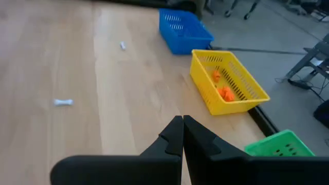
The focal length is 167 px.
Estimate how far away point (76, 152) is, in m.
0.224
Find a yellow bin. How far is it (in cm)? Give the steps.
Pixel: (228, 82)
Edges: (210, 50), (243, 111)
Span in pixels = sqrt((243 - 210)^2 + (111 - 50)^2) = 69 px
Physical span ≈ 15.4 cm
Depth = focal length * physical span / span in pixels = 167 * 15.4 / 69 = 37.3 cm
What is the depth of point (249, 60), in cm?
241.0
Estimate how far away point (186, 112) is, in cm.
32.0
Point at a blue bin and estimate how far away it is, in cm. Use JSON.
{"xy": [184, 31], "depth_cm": 54.3}
